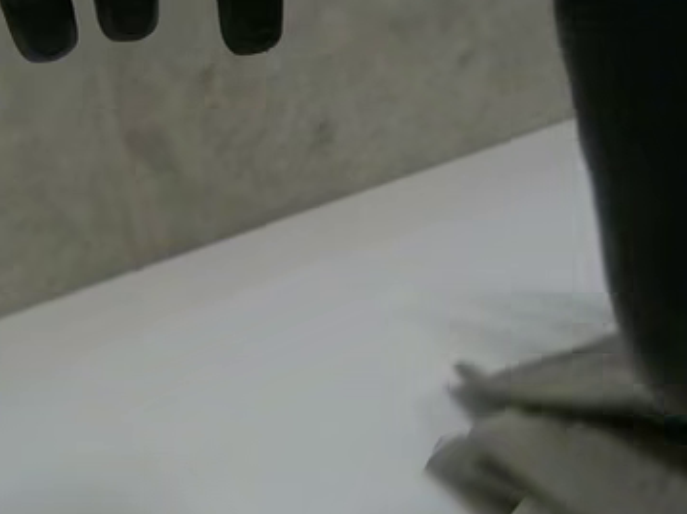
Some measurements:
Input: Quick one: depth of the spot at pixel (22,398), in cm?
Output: 43.2 cm
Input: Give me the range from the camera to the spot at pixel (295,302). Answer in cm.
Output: 50.4 cm
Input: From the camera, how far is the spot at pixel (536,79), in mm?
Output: 923 mm
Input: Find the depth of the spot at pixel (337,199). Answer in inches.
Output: 30.8 in
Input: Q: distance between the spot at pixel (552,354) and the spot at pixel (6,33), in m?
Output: 0.485 m
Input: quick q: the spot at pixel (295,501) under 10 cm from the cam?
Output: nope
